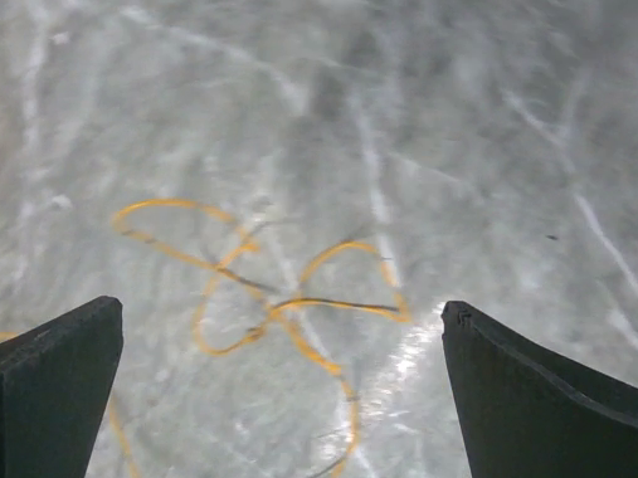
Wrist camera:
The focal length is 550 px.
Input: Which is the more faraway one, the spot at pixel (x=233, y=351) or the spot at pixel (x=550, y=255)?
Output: The spot at pixel (x=233, y=351)
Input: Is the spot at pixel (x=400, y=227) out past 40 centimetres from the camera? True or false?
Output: False
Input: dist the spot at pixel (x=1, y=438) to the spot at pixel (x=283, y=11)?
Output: 17.3 centimetres
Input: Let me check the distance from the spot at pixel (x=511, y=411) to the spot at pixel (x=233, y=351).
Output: 17.5 centimetres
